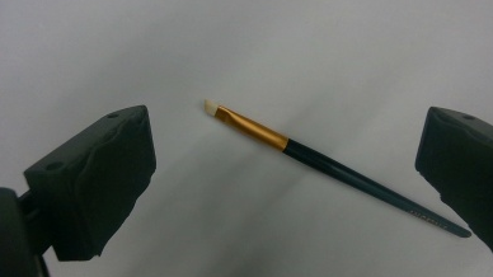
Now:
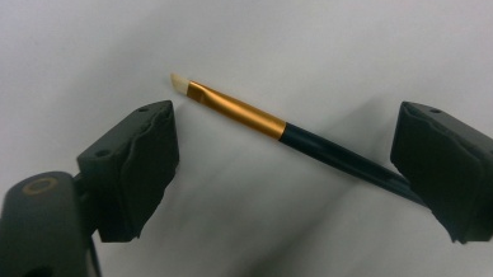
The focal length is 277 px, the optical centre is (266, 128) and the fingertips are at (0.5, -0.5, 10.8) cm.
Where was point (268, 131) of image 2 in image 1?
[274, 144]
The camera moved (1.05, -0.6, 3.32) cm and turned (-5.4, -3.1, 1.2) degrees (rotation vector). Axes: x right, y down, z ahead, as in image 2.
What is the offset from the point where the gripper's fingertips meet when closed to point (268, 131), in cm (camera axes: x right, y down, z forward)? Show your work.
In image 1: (274, 144)
Lens distortion: small
With the camera's turn undone = (274, 144) rotated by (5.4, 3.1, -1.2) degrees = (289, 118)
Shift in x = 289 - 268 = 21 px
Pixels from centre = 289 - 266 = 23 px
Depth = (focal length * move right - pixels from centre * move ahead) / shift = (277 * 1.05 - 23 * 3.32) / 21 = (290.85 - 76.36) / 21 = 214.49 / 21 = 10.2 cm
Right of the camera = (x - centre x) * depth / focal length = (268 - 266) * 10.2 / 277 = 0.1 cm
Down from the camera = (y - centre y) * depth / focal length = (131 - 128) * 10.2 / 277 = 0.1 cm
Offset = (right, down, depth) - fingertips = (0.1, 0.1, 10.2) - (0.5, -0.5, 10.8) = (-0.4, 0.6, -0.6) cm
Between the fingers? yes
